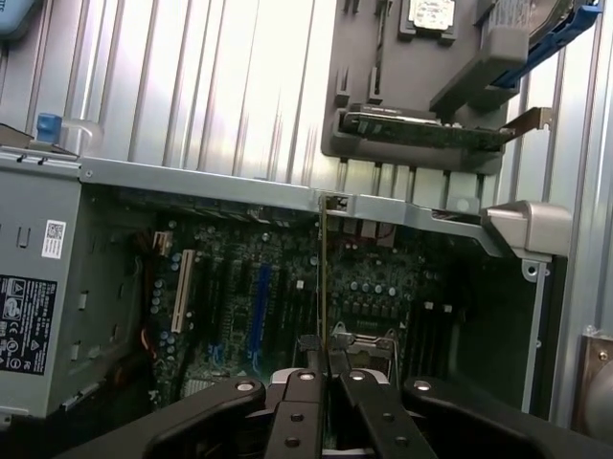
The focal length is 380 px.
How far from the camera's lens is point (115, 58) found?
42.8 cm

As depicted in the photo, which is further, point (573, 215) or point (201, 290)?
point (573, 215)

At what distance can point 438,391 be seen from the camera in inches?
3.89

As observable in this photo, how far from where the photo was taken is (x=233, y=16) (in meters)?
0.433

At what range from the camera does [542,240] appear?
0.260 meters

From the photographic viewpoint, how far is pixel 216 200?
28.4cm

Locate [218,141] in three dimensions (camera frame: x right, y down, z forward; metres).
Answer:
(-0.098, -0.105, 0.426)

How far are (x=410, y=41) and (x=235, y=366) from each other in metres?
0.411

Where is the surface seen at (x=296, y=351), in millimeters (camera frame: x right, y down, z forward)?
(-10, 125, 400)

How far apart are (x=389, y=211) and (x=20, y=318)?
0.261 metres

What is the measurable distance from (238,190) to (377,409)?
0.191m

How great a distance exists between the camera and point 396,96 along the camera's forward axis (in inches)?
16.71

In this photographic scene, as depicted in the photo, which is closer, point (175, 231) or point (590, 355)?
point (175, 231)

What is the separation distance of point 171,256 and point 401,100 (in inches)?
12.06

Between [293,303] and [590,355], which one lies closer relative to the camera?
[293,303]

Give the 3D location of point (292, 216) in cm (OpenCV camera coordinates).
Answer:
(-1.0, -1.4, 30.2)

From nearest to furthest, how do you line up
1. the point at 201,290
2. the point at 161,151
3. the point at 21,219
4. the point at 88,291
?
1. the point at 21,219
2. the point at 88,291
3. the point at 201,290
4. the point at 161,151

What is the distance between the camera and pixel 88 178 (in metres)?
0.253

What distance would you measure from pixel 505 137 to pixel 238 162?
0.896ft

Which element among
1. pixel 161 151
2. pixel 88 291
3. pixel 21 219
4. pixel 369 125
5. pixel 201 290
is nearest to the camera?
pixel 21 219

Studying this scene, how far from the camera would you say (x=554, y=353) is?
0.256 metres

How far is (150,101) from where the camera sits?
0.426 metres
